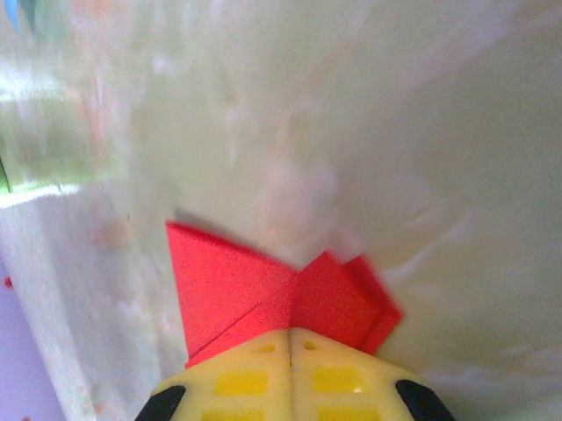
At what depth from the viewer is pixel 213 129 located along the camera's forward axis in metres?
0.094

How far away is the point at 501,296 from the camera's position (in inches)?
2.18

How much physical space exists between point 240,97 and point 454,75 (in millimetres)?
49

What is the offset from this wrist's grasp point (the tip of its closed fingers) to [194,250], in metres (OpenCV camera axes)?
(-0.031, -0.023, 0.020)

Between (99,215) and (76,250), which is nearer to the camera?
(99,215)

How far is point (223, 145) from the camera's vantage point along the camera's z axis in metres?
0.092

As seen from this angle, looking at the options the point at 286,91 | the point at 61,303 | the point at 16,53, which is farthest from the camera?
the point at 61,303

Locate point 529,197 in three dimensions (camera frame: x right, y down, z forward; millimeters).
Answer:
(36, -2, 49)

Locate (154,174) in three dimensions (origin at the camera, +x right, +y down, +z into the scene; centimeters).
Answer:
(-4.6, -1.3, 12.3)

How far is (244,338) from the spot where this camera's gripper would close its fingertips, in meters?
0.021

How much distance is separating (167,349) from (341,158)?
140 millimetres

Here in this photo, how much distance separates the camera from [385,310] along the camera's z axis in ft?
0.233

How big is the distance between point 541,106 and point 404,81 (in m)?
0.020

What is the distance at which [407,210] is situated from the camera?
62 millimetres

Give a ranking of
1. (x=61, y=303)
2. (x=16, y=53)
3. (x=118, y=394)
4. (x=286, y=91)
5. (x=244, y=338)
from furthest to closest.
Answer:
(x=61, y=303) → (x=118, y=394) → (x=16, y=53) → (x=244, y=338) → (x=286, y=91)

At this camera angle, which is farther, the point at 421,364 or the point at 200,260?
the point at 200,260

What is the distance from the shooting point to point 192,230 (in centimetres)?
11.5

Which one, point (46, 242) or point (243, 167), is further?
point (46, 242)

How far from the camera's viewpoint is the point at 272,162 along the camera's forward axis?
8.2 centimetres

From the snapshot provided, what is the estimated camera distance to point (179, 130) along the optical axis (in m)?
0.105

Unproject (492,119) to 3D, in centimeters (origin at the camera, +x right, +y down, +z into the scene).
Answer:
(3.1, -1.3, 5.0)

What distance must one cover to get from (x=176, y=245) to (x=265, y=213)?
48 millimetres

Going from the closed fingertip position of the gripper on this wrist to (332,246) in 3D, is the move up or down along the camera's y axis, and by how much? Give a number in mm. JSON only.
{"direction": "up", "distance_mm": 28}

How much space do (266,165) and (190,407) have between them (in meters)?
0.053

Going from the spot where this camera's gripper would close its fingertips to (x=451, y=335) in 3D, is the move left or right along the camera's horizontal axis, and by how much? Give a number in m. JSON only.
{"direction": "right", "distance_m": 0.030}

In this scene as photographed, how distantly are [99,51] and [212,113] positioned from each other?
0.225 ft

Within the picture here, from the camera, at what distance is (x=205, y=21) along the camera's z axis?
0.275 feet
